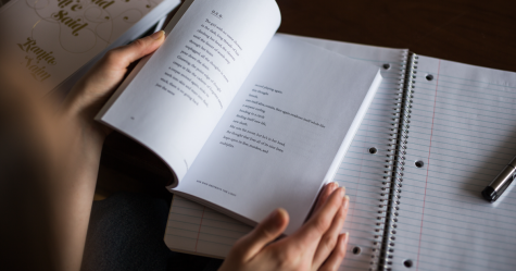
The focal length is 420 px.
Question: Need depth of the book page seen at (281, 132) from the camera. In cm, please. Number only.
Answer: 40.3

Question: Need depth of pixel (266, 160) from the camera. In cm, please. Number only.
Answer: 39.1

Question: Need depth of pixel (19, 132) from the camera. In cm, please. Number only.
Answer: 30.9

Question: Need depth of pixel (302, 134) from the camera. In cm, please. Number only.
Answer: 40.1

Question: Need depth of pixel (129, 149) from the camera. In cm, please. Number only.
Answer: 43.8

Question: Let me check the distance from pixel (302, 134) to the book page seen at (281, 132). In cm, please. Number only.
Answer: 2.0

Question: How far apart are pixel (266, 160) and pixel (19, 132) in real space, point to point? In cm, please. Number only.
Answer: 20.4

